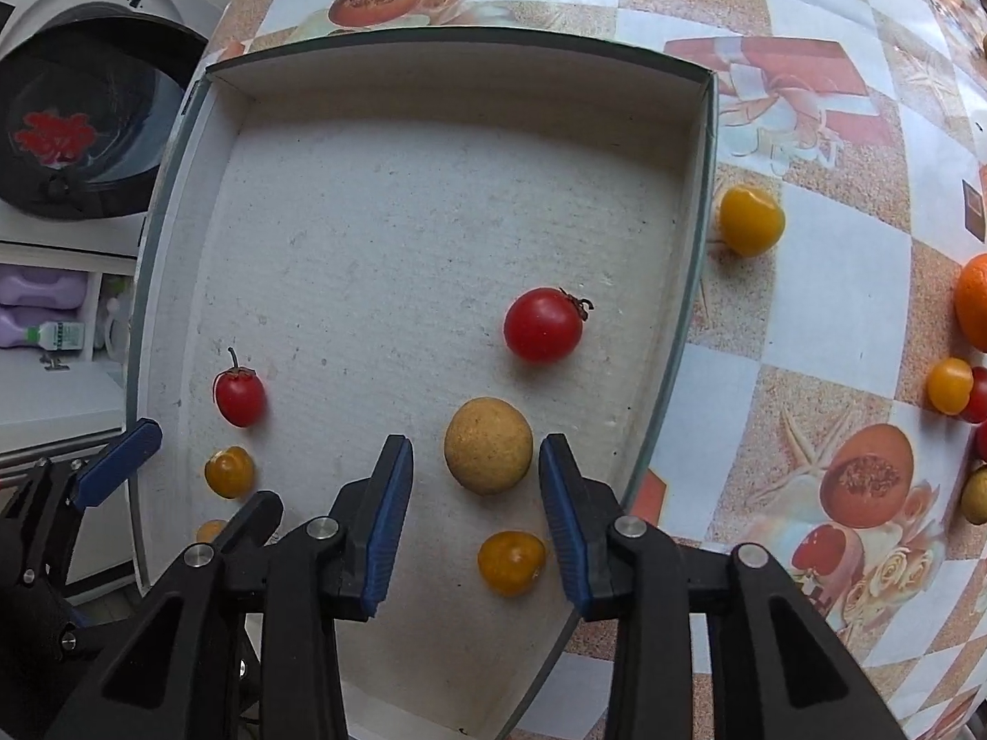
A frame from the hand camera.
sensor-to-tan round fruit located at (490, 438) distance (mm) = 117
grip width for the tan round fruit located at (490, 438) (mm) = 27
lens-to-small yellow tomato located at (750, 217) distance (mm) = 98
